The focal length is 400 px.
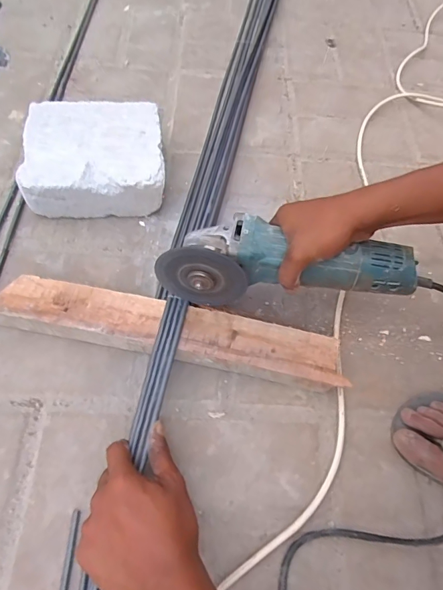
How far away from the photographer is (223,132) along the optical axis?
699mm

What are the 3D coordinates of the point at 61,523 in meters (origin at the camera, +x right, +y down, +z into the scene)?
(-0.159, 0.228, 0.404)

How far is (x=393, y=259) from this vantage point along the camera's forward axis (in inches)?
16.75

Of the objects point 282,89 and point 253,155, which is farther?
point 282,89

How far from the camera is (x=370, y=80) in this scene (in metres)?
0.815

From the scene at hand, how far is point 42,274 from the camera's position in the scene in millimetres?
540

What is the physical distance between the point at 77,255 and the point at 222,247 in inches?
9.36

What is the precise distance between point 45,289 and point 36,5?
0.755 meters

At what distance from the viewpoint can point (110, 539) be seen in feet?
1.076

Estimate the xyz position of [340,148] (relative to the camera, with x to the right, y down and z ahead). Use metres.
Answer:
(0.208, -0.255, 0.705)

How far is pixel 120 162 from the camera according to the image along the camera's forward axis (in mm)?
549

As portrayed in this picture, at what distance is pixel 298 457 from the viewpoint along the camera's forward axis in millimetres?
448

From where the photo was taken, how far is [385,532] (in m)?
0.415

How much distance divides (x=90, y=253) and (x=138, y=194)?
107 millimetres

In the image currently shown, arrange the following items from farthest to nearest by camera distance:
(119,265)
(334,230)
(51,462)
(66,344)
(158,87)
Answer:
(158,87)
(119,265)
(66,344)
(51,462)
(334,230)

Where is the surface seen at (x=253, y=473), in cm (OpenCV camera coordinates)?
(3.5, 19.2, 43.4)

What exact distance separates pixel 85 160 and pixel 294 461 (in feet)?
1.511

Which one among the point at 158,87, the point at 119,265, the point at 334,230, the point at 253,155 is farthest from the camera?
the point at 158,87

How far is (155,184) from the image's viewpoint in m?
0.544

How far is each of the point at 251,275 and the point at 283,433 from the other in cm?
18.3

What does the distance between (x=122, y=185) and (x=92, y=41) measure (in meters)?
0.462

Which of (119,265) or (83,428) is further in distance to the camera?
(119,265)
